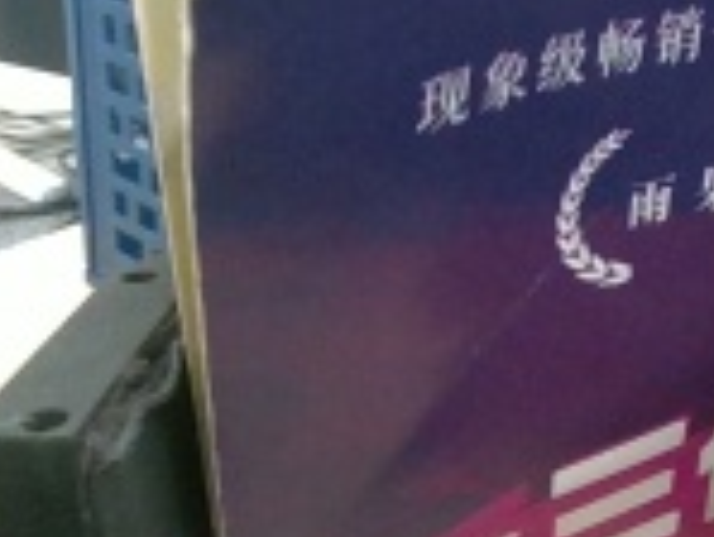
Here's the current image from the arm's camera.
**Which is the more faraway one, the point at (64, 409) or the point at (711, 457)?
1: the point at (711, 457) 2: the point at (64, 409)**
1: the point at (711, 457)

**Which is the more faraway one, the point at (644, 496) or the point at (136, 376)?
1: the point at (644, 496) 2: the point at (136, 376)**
1: the point at (644, 496)

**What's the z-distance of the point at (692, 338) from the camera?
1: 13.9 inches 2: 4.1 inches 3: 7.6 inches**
2: 4.1 inches

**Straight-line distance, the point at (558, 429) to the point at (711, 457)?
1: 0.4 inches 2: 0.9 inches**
2: 0.9 inches

